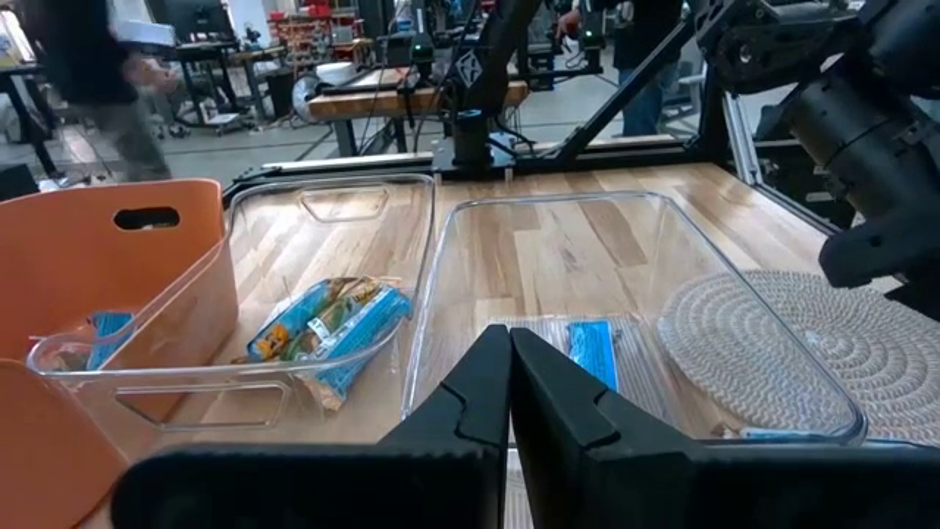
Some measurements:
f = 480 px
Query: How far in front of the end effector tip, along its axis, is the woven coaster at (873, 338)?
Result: 20.5 cm
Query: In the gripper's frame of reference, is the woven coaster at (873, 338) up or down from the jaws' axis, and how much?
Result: 10.6 cm down
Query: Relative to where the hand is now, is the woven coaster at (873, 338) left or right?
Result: Right
